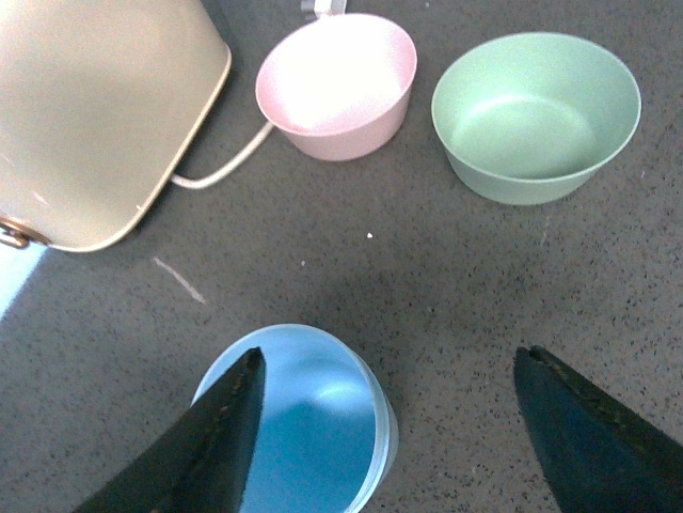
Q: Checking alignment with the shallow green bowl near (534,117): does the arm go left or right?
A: Right.
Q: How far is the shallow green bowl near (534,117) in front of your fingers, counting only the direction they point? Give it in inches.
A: 8.8 inches.
